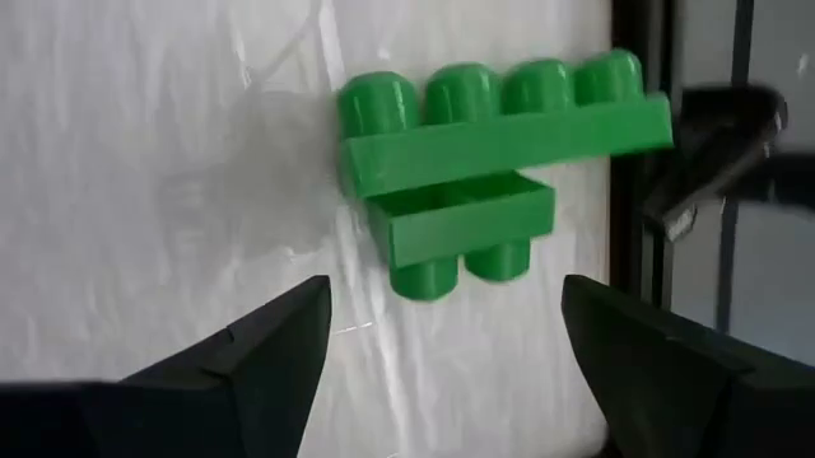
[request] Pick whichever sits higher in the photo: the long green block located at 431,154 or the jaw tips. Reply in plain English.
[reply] In the photo, the long green block located at 431,154 appears higher than the jaw tips.
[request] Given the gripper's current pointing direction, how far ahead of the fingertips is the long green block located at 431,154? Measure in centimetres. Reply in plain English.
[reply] In the pointing direction, the distance still to close between the jaws and the long green block located at 431,154 is 4.1cm.
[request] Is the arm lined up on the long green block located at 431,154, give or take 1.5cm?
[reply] no
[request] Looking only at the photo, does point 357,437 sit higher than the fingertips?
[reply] No.
